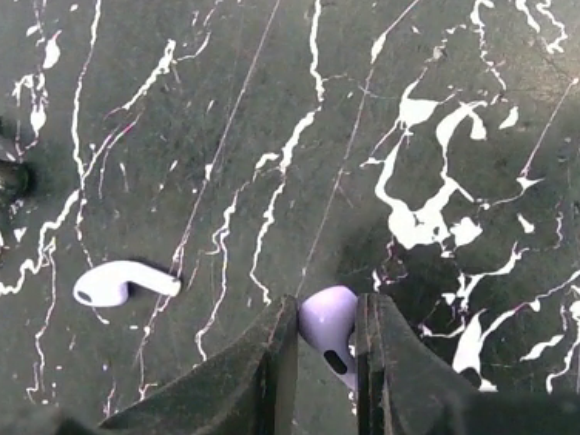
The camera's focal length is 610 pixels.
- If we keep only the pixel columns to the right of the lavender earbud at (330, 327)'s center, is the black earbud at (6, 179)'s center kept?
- No.
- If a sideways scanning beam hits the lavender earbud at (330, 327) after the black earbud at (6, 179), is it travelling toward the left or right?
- Right.
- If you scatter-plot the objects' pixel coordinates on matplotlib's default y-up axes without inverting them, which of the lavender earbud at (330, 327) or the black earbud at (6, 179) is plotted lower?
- The black earbud.
